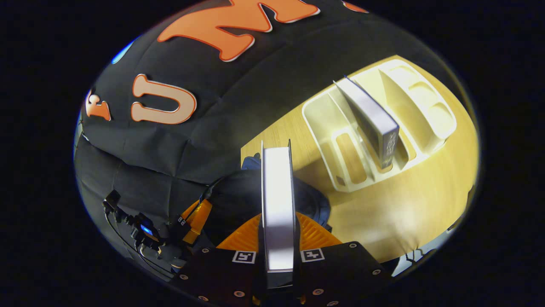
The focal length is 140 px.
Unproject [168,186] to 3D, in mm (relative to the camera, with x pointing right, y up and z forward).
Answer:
(-620, -199, 615)

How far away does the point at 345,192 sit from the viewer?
34.4 centimetres

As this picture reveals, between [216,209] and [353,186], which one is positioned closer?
[216,209]

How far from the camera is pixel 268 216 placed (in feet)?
0.383

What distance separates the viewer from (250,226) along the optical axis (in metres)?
0.110

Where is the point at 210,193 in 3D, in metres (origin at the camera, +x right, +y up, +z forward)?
(-0.144, -0.096, 0.280)

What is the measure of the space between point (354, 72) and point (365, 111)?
466 mm

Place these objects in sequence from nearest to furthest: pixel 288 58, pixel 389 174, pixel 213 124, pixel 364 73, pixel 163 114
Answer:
pixel 364 73 < pixel 389 174 < pixel 288 58 < pixel 163 114 < pixel 213 124

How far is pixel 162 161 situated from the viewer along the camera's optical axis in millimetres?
592

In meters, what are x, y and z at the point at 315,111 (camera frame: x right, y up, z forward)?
(0.109, 0.135, 0.324)

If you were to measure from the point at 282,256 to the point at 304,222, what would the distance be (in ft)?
0.147

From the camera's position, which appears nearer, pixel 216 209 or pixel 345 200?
pixel 216 209

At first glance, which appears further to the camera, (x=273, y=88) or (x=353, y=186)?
(x=273, y=88)

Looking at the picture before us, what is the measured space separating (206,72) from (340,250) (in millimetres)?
494

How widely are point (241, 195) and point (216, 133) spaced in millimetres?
439

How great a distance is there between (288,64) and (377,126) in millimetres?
369

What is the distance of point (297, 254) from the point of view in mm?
63

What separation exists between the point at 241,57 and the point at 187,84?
0.647 ft

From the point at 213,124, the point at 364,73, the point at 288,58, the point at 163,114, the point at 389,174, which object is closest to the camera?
the point at 364,73

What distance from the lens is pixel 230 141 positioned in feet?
2.400

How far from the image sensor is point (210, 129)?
1.925ft

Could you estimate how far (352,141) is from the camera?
0.368m

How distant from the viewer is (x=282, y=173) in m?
0.135
